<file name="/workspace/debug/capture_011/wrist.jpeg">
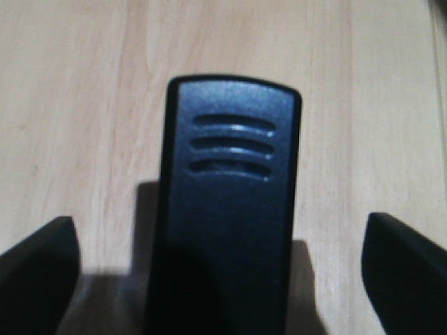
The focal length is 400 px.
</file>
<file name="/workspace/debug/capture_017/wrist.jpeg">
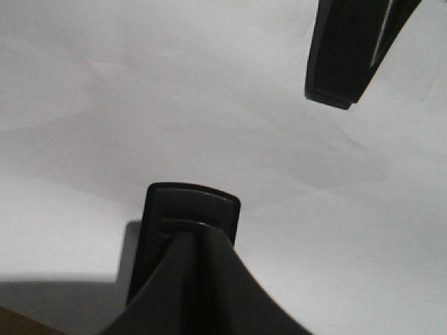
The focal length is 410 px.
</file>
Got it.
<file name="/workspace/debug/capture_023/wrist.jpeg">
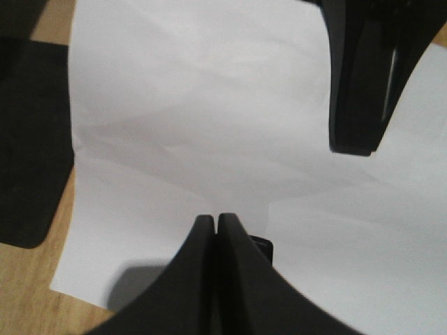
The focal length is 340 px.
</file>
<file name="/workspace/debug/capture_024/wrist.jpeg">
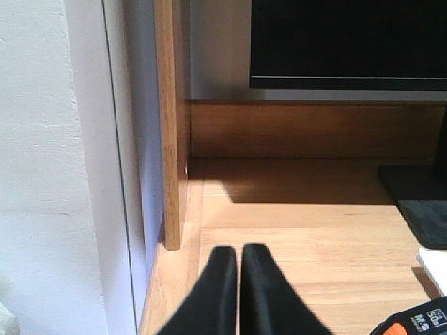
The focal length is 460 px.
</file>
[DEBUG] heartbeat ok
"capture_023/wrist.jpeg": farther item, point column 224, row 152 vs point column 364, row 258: point column 224, row 152
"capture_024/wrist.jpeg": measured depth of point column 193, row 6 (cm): 61.4
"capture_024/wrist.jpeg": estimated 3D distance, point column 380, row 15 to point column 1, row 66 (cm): 33.0
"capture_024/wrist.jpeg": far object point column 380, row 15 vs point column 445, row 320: point column 380, row 15
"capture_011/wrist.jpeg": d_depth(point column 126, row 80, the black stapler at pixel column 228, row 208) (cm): 10.1
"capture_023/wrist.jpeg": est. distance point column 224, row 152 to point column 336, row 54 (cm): 12.7
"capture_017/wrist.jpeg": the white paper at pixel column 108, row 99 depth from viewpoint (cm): 21.1
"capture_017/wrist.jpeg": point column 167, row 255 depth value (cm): 9.9
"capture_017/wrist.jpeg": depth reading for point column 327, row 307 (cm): 21.4
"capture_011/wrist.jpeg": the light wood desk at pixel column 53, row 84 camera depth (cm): 18.3
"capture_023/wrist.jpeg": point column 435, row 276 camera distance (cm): 21.4
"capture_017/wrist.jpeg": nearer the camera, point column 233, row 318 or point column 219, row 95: point column 233, row 318
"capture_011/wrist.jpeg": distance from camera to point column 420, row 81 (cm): 20.1
